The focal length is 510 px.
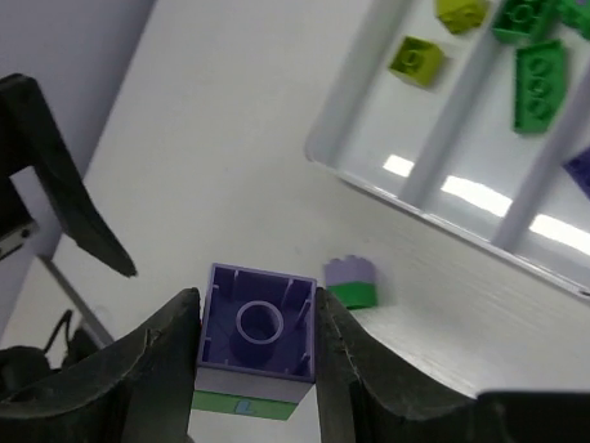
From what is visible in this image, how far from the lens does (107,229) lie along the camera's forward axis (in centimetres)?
28.3

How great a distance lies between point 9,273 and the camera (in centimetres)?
80.4

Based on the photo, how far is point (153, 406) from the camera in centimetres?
8.9

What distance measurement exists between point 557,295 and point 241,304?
0.28 m

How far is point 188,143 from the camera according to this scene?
2.073 ft

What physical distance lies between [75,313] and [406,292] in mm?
509

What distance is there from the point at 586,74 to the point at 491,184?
95 millimetres

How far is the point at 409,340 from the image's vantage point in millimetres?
409

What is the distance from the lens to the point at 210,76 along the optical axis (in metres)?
0.63

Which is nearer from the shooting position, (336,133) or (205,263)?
(336,133)

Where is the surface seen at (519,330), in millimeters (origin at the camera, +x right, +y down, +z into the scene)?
(159, 77, 361)

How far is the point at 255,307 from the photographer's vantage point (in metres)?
0.14

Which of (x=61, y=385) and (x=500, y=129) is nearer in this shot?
(x=61, y=385)

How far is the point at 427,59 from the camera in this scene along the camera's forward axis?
0.42m

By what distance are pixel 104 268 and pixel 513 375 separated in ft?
1.79

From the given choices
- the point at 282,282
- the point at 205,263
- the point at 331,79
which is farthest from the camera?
the point at 205,263

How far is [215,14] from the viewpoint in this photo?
647 millimetres

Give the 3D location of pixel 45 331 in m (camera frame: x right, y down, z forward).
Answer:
(-0.384, 0.169, 0.756)

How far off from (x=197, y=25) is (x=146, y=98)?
126 millimetres

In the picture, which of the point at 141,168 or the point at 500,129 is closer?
the point at 500,129

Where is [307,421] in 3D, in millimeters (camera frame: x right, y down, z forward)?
(11, 181, 452)

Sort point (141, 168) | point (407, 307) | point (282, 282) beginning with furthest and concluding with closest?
point (141, 168), point (407, 307), point (282, 282)

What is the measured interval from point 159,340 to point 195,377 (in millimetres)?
44
